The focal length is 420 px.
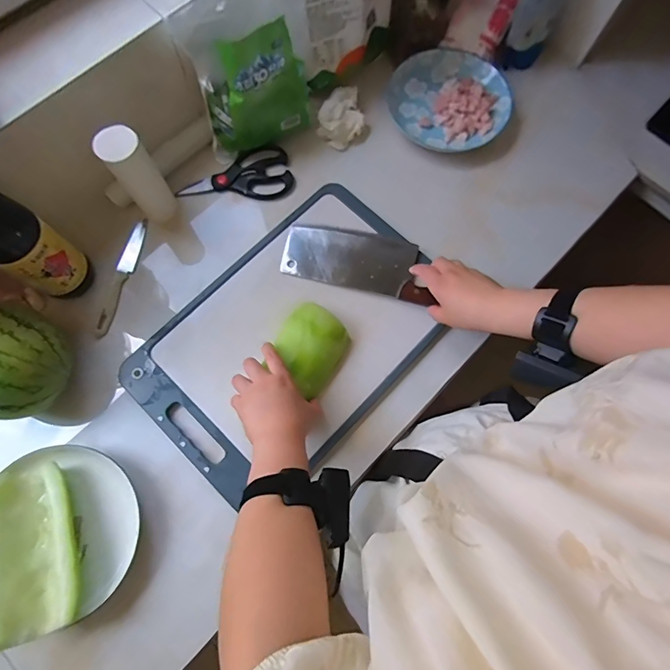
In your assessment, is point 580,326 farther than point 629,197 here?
No

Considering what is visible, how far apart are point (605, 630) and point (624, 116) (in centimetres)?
84.7

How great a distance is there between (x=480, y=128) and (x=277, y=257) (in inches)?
15.66

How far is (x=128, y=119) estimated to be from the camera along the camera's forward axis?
25.49 inches

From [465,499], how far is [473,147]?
0.613m

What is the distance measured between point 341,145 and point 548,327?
44.7 cm

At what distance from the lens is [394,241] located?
62.7 centimetres

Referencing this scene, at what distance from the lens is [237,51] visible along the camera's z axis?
1.725 ft

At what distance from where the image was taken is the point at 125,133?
19.96 inches

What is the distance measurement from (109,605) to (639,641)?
0.560m

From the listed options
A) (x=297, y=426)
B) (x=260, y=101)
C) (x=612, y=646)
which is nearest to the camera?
(x=612, y=646)

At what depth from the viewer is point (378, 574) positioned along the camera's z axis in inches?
10.15

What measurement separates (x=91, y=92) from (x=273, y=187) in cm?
28.8

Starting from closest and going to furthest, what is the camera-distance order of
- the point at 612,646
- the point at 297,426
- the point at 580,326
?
the point at 612,646
the point at 580,326
the point at 297,426

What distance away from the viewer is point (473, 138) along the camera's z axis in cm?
68.7

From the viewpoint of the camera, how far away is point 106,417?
1.883ft

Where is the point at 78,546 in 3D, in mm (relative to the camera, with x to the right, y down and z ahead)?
(-304, 251, 498)

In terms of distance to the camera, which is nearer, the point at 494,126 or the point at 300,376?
the point at 300,376

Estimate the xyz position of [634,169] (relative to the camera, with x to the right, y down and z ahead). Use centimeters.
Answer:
(50.6, -27.9, 71.0)

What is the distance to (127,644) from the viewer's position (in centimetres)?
49.7

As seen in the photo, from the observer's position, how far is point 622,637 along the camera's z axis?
0.461ft

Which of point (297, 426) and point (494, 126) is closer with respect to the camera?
point (297, 426)

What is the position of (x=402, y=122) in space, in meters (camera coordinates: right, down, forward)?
(0.110, -0.349, 0.689)
